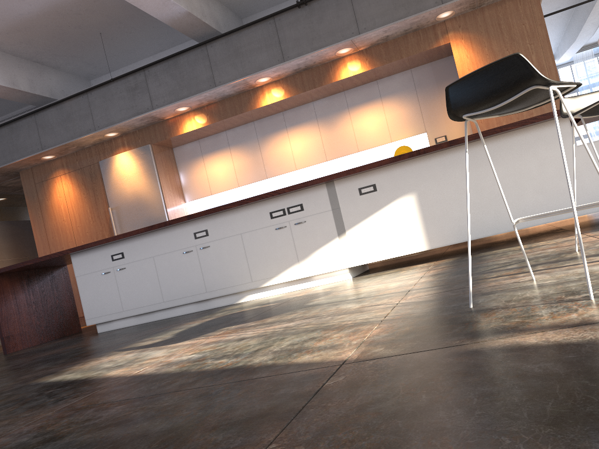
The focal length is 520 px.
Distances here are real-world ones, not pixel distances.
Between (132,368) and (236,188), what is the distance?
575 centimetres

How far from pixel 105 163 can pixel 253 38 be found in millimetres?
3126

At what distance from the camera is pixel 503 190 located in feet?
14.1

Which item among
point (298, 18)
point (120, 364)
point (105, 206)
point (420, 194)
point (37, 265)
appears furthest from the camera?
point (105, 206)

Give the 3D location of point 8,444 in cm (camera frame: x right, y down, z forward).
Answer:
(-92, 61, 153)

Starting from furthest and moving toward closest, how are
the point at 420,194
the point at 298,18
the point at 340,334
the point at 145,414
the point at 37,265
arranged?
the point at 298,18
the point at 37,265
the point at 420,194
the point at 340,334
the point at 145,414

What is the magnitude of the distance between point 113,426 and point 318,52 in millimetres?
5765

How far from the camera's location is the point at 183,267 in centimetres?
526

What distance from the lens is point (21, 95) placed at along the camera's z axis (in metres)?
7.41

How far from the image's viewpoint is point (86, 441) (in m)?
1.35

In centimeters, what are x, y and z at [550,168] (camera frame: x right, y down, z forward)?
(185, -55, 419)

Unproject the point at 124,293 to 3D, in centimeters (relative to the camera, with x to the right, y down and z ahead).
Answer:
(-209, 61, 549)

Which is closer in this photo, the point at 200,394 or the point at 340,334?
the point at 200,394

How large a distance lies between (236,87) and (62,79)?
3.11m

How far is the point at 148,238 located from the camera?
5366mm

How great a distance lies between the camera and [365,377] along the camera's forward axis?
51.7 inches

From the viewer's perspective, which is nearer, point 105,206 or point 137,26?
point 137,26

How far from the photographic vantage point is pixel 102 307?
5.59m

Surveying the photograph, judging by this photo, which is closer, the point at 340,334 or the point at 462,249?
the point at 340,334

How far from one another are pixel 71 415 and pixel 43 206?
7723 millimetres

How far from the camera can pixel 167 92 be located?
706cm

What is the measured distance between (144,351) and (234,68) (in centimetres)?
468

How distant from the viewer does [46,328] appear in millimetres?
6442
